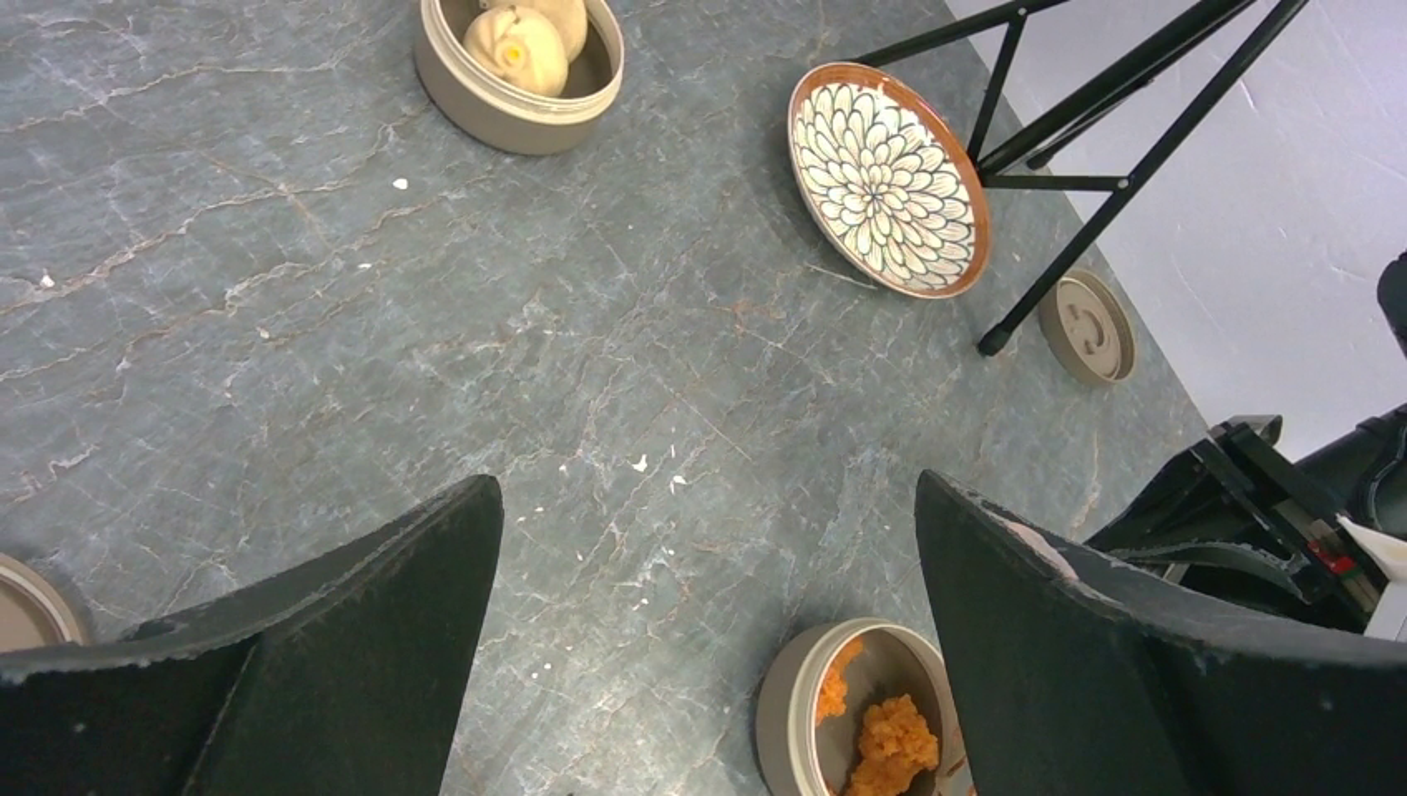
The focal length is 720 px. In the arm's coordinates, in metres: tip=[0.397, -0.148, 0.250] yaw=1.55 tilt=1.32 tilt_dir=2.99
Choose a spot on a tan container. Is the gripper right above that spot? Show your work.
Tan container: pixel (780, 705)
Where the gripper would land: (485, 612)
Error right in the picture ≈ 0.150 m
Error up in the picture ≈ -0.043 m
Picture right, in the arm's axes = (cos(yaw), sin(yaw)) = (cos(1.55), sin(1.55)) = (0.021, 1.000)
Picture up, in the arm's axes = (-sin(yaw), cos(yaw)) = (-1.000, 0.021)
Move = error right × picture right + error up × picture up = 0.150 × (0.021, 1.000) + (-0.043) × (-1.000, 0.021) = (0.046, 0.149) m
Target = tip + move = (0.397, -0.148) + (0.046, 0.149) = (0.443, 0.001) m
Length of the move = √(0.046² + 0.149²) = 0.156 m
Lined up (within 0.02 m)? 0.156 ≥ 0.02, so no
